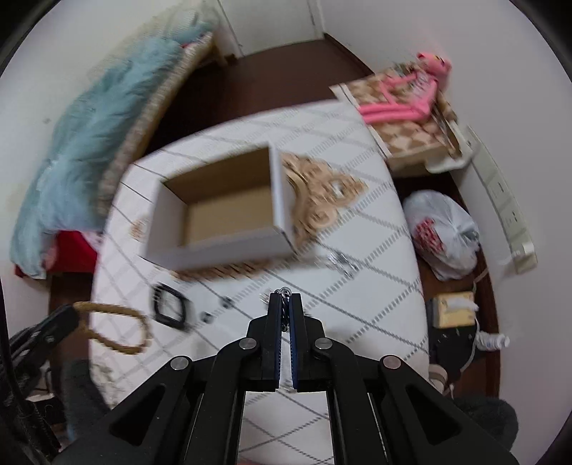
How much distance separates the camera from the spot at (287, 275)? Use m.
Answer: 0.252 m
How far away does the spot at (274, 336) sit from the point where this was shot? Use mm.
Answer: 83 mm
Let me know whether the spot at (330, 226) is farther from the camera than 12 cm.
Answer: Yes
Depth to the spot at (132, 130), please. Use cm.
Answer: 58.1 cm
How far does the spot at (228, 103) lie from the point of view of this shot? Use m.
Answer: 1.243 m
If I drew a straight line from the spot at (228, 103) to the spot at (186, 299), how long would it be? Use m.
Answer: 1.435 m
